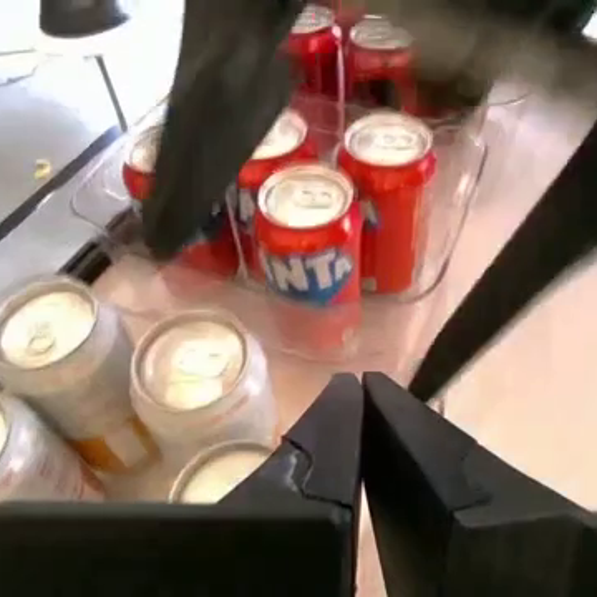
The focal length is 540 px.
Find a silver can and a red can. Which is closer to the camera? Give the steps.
Silver can: at (201, 395), depth ≈ 23.5 cm
Red can: at (385, 158), depth ≈ 32.7 cm
Depths: 23.5 < 32.7
Closer: silver can
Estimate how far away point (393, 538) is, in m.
0.077
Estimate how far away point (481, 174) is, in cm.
49.6
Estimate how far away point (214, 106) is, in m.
0.129
